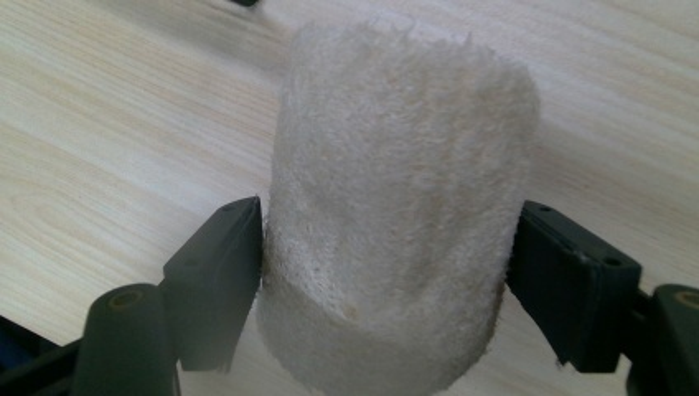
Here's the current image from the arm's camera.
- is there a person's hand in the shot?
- No, no hand visible.
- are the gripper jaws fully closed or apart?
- The jaws are apart, with an item between them.
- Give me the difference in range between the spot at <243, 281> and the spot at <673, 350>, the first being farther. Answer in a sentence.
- Along the optical axis, the spot at <243, 281> is offset behind the spot at <673, 350> by 2.7 cm.
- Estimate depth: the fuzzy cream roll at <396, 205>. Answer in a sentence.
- Relative to the camera, the fuzzy cream roll at <396, 205> sits at a depth of 6.5 cm.
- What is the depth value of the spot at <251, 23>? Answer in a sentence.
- From the lens, the spot at <251, 23> is about 12.2 cm away.
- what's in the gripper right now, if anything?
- A pale, fuzzy, towel-like item is between the two dark jaws.
